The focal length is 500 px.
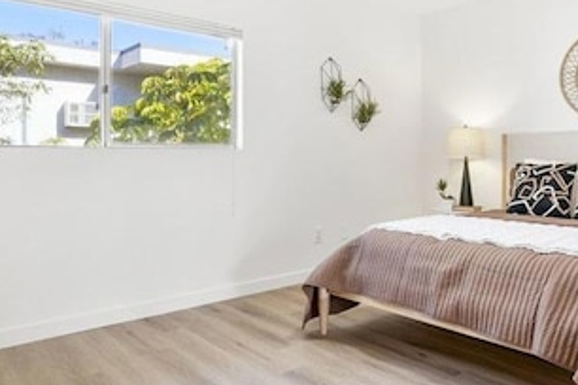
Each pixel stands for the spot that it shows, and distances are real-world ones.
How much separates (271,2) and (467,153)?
6.55 feet

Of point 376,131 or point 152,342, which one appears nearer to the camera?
point 152,342

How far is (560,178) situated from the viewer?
3185 mm

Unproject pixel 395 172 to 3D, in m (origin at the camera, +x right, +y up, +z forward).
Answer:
(1.03, 0.20, 4.61)

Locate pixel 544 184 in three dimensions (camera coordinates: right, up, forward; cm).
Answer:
(175, 7, 322)

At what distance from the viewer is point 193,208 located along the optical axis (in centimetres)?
336

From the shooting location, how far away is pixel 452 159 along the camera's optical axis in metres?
4.40

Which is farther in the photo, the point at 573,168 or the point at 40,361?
the point at 573,168

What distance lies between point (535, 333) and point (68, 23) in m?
2.88

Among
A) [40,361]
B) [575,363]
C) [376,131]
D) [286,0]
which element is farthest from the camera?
[376,131]

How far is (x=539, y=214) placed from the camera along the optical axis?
3.14 metres

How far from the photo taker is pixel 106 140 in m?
3.07

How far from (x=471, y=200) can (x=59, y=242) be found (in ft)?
9.96

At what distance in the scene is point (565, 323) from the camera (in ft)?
5.94

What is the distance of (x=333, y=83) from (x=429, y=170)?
4.67ft

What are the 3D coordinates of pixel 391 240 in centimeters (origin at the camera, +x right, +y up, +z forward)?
(56, -24, 260)

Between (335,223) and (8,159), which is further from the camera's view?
(335,223)

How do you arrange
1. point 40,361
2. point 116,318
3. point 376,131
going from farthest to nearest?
point 376,131
point 116,318
point 40,361

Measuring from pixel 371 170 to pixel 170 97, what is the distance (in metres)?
1.91

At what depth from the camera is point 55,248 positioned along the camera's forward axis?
2.90 metres

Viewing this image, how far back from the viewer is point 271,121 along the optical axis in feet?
12.1

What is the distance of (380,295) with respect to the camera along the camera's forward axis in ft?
8.37

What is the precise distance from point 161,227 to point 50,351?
2.89 ft
